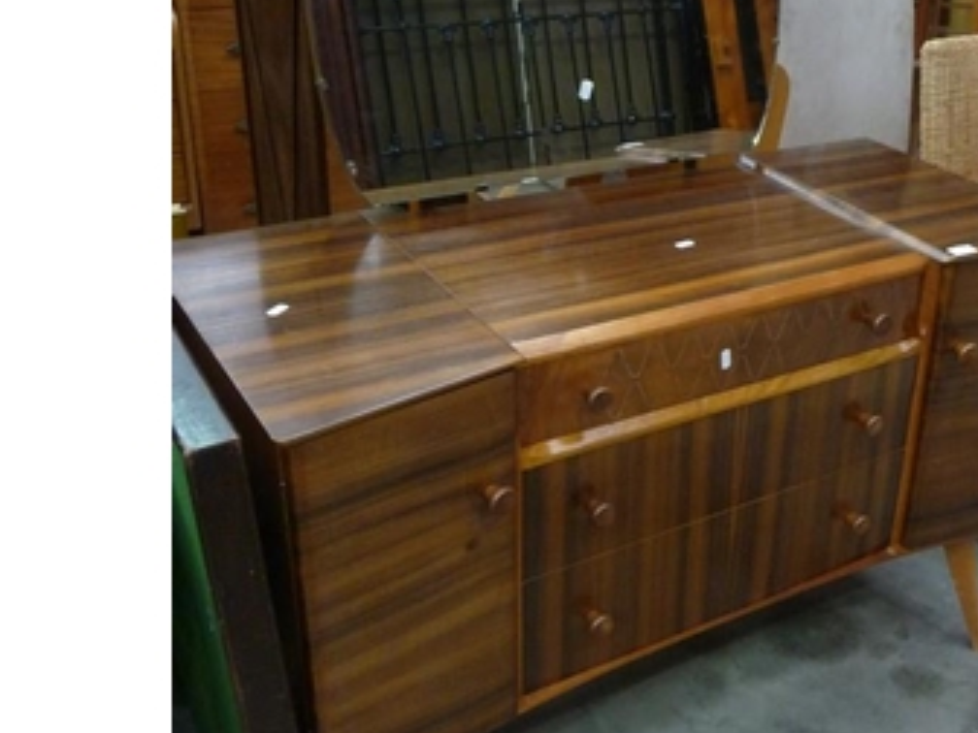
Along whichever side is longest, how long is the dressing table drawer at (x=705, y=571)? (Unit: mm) 521 mm
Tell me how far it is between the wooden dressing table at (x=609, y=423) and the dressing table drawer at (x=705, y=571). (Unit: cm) 29.9 cm
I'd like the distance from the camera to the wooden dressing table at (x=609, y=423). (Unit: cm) 206.2 cm
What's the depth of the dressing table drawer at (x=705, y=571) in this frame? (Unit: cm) 225.2 cm
